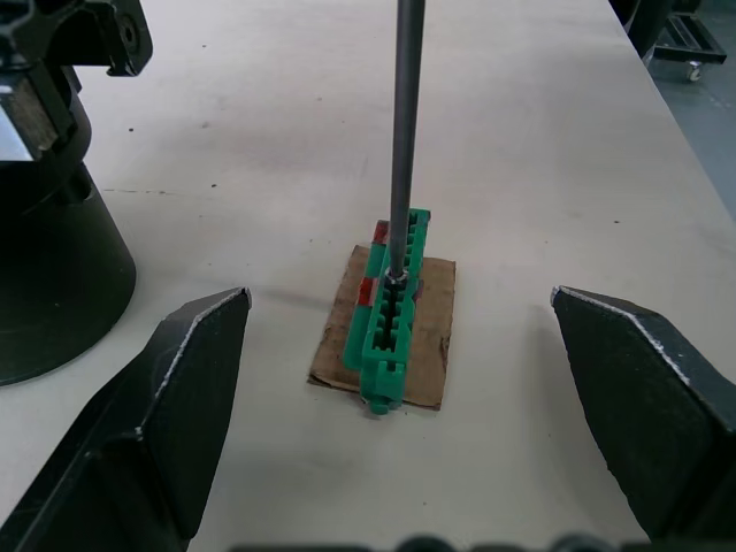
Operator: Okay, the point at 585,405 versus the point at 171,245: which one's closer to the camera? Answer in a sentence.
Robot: The point at 585,405 sits closer.
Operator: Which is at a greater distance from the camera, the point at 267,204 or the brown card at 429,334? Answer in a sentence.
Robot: The farther one is the point at 267,204.
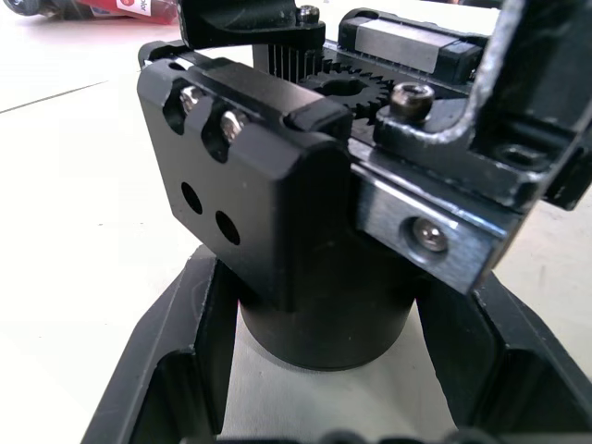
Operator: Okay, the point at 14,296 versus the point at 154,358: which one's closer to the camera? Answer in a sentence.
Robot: The point at 154,358 sits closer.
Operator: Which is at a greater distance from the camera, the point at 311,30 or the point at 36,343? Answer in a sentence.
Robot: The farther one is the point at 36,343.
